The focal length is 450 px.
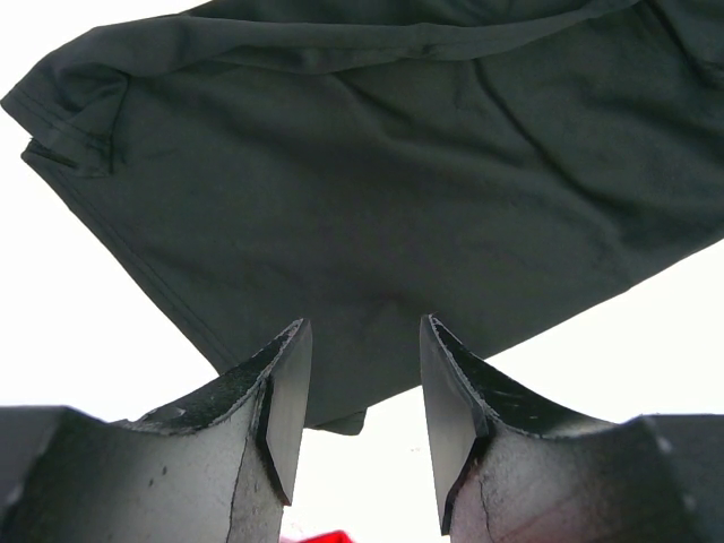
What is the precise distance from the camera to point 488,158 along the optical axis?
10.67 inches

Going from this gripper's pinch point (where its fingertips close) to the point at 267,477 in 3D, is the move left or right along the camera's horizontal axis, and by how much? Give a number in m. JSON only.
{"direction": "left", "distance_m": 0.018}

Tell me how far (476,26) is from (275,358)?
234 millimetres

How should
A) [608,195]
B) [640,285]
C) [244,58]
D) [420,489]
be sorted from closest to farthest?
1. [244,58]
2. [608,195]
3. [640,285]
4. [420,489]

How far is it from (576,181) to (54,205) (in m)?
0.331

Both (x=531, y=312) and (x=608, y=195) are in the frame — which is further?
(x=531, y=312)

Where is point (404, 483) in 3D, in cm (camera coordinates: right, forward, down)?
(2.7, 33.3, 15.9)

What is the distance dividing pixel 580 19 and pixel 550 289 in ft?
0.528

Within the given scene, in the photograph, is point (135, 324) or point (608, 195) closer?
point (608, 195)

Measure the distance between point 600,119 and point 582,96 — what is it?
18 millimetres

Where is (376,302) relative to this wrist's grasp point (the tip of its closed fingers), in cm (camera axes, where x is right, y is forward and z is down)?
(0.7, 14.8, 0.1)

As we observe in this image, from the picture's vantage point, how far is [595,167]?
0.883ft

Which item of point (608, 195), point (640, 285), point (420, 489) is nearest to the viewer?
point (608, 195)

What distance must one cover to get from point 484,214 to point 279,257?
135 mm

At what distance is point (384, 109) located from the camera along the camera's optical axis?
0.263m

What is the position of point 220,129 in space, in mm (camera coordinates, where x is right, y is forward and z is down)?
(-91, 271, -88)

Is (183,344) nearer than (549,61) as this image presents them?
No

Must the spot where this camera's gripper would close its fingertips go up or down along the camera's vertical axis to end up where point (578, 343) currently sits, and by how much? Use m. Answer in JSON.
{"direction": "down", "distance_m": 0.030}

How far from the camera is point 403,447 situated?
32.6cm

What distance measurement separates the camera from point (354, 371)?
31.0 centimetres

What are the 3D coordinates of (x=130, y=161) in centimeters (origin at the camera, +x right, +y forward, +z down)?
(-14.9, 27.6, -7.0)

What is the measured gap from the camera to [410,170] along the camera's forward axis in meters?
0.275

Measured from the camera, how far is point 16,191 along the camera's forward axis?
282 millimetres

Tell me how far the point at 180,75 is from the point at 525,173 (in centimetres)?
21.6

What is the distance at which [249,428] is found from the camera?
74 millimetres

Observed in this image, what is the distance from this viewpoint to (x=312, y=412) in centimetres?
31.7

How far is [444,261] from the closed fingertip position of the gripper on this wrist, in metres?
0.152
